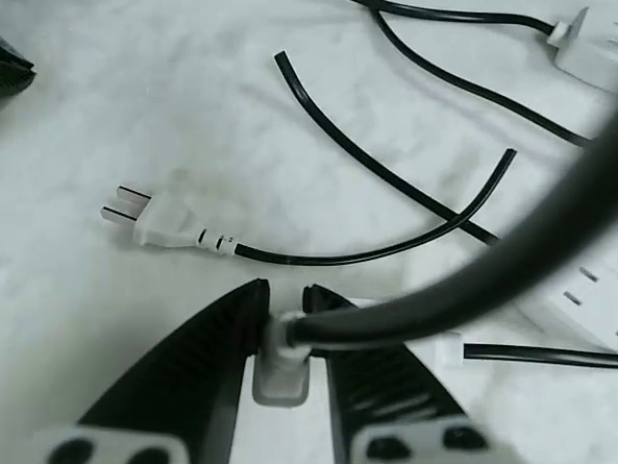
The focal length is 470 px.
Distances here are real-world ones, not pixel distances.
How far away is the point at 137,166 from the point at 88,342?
7.7 cm

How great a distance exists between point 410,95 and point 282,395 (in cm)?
16.1

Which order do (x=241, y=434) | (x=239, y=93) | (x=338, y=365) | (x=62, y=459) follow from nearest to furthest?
(x=62, y=459), (x=338, y=365), (x=241, y=434), (x=239, y=93)

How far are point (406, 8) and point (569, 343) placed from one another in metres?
0.17

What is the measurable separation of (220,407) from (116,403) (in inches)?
0.74

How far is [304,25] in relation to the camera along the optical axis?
0.790 ft

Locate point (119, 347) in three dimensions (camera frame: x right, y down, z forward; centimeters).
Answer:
(-7.3, 4.4, 18.1)

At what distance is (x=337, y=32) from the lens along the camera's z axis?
0.24 metres

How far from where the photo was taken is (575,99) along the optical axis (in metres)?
0.23

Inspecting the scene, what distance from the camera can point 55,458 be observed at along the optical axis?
7.0cm

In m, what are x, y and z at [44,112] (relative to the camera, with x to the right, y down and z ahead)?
(-0.123, -0.056, 0.216)

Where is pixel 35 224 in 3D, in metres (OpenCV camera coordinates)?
(-0.114, -0.003, 0.196)

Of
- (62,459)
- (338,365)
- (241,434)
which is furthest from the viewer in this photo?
(241,434)

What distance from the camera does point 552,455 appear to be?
17.8 centimetres

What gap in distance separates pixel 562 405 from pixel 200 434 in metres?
0.16

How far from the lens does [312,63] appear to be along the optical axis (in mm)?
233

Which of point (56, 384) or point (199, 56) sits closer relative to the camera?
point (56, 384)

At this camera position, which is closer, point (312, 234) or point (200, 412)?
point (200, 412)

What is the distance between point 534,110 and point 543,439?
145 millimetres

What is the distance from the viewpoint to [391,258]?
0.20 m

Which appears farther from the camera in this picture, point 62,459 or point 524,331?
point 524,331

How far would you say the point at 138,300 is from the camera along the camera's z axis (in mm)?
187

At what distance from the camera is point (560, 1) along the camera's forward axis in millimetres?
255
